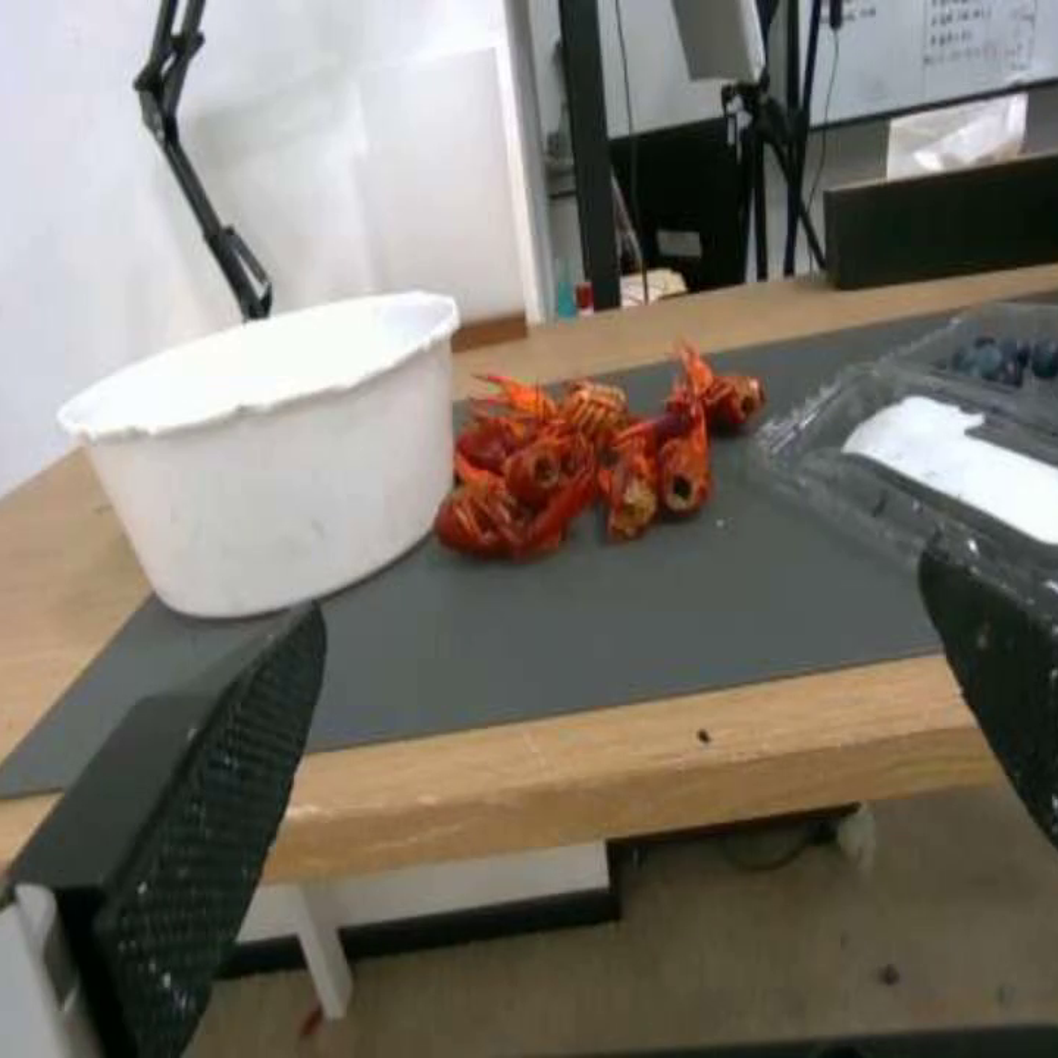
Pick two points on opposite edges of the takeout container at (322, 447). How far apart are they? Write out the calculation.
Real size ≈ 17.9 cm
Endpoints: (115, 508), (451, 411)
Apparent size = sqrt((451 - 115)^2 + (508 - 411)^2) = 350 px
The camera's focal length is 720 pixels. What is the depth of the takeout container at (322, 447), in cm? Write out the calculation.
Distance from the camera = focal length * real size / apparent size = 720 * 17.9 / 350 = 36.8 cm
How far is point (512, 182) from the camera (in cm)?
78.7
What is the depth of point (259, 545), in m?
0.36
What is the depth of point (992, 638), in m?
0.10
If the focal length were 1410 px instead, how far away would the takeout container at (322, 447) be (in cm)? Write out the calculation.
Distance from the camera = focal length * real size / apparent size = 1410 * 17.9 / 350 = 72.1 cm
